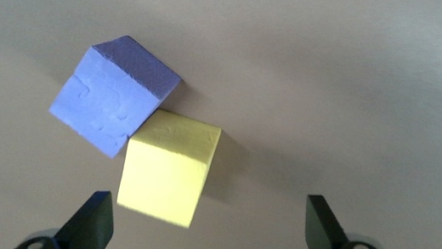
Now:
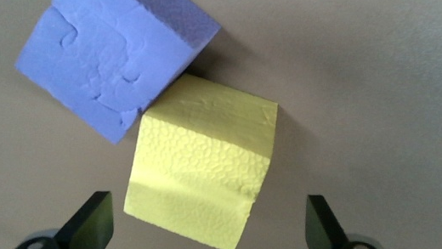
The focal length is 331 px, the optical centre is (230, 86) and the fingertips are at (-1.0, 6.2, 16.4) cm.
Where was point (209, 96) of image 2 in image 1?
[173, 125]
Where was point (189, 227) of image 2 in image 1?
[159, 211]
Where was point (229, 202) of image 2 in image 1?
[184, 194]
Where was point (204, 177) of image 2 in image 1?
[168, 178]
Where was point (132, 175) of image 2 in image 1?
[122, 178]
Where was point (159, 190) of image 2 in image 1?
[139, 188]
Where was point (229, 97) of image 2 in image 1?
[187, 125]
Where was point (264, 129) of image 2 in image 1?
[208, 146]
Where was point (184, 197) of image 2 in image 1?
[156, 192]
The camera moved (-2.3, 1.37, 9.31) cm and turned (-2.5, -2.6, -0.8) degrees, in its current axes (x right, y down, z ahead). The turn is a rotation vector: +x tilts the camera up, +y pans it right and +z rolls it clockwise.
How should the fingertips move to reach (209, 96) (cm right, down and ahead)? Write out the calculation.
In image 1: (173, 125)
Lens distortion: small
Corrected for the turn = (173, 125) rotated by (2.5, 2.6, 0.8) degrees = (188, 110)
Disparity in x = 188 − 209 = -21 px
Pixels from centre = 188 − 230 = -42 px
Depth = (focal length × move right − pixels from centre × move ahead) / disparity = (331 × (-2.3) − (-42) × 9.31) / (-21) = (-761.3 − (-391.02)) / (-21) = -370.28 / (-21) = 17.6 cm
Right of the camera = (x − centre x) × depth / focal length = (209 − 230) × 17.6 / 331 = -1.1 cm
Down from the camera = (y − centre y) × depth / focal length = (96 − 86) × 17.6 / 331 = 0.5 cm
Offset = (right, down, depth) − fingertips = (-1.1, 0.5, 17.6) − (-1.0, 6.2, 16.4) = (-0.1, -5.7, 1.2) cm
Between the fingers? no
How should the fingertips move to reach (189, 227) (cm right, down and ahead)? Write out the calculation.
In image 1: (159, 211)
Lens distortion: small
Corrected for the turn = (159, 211) rotated by (2.5, 2.6, 0.8) degrees = (174, 193)
Disparity in y = 193 − 227 = -34 px
Pixels from centre = 193 − 86 = 107 px
Depth = (focal length × move down − pixels from centre × move ahead) / disparity = (331 × 1.37 − 107 × 9.31) / (-34) = (453.47 − 996.17) / (-34) = -542.7 / (-34) = 16.0 cm
Right of the camera = (x − centre x) × depth / focal length = (189 − 230) × 16.0 / 331 = -2.0 cm
Down from the camera = (y − centre y) × depth / focal length = (227 − 86) × 16.0 / 331 = 6.8 cm
Offset = (right, down, depth) − fingertips = (-2.0, 6.8, 16.0) − (-1.0, 6.2, 16.4) = (-1.0, 0.6, -0.4) cm
Between the fingers? yes
